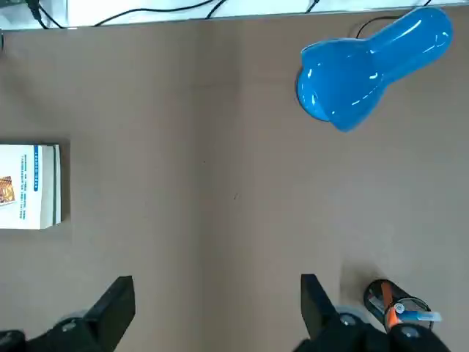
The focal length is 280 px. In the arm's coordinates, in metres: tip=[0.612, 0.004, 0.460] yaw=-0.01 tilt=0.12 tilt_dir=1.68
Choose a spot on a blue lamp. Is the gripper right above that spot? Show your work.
Blue lamp: at (346, 75)
Going straight down, the gripper lands at: (235, 202)
Error right in the picture ≈ 0.120 m
Error up in the picture ≈ 0.157 m
Picture right, in the arm's axes = (cos(yaw), sin(yaw)) = (cos(-0.01), sin(-0.01)) = (1.000, -0.010)
Picture up, in the arm's axes = (-sin(yaw), cos(yaw)) = (0.010, 1.000)
Move = error right × picture right + error up × picture up = 0.120 × (1.000, -0.010) + 0.157 × (0.010, 1.000) = (0.122, 0.156) m
Target = tip + move = (0.612, 0.004) + (0.122, 0.156) = (0.734, 0.160) m
Distance to move = √(0.122² + 0.156²) = 0.198 m
Lined up (within 0.02 m)? 0.198 ≥ 0.02, so no
